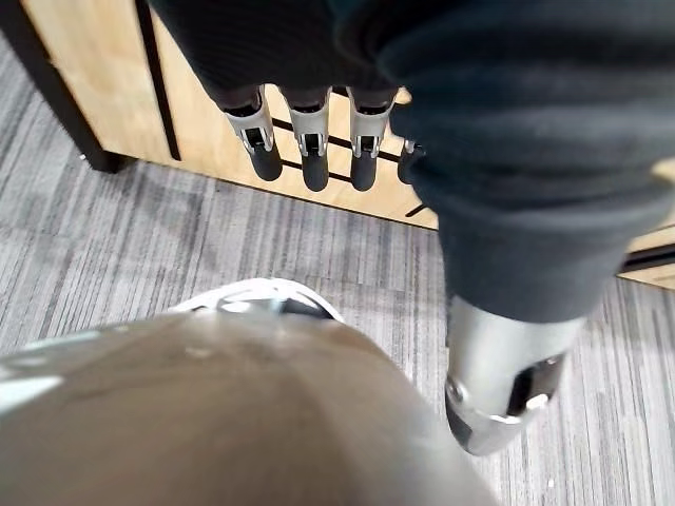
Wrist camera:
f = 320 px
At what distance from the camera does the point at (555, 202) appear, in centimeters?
Roughly 6 cm.

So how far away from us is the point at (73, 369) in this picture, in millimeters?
Roughly 134 mm.

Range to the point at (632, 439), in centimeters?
Roughly 89 cm.

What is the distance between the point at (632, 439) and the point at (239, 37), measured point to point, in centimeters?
Roughly 129 cm.

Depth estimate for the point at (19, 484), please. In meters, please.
Roughly 0.08 m.

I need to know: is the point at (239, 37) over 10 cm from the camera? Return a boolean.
False

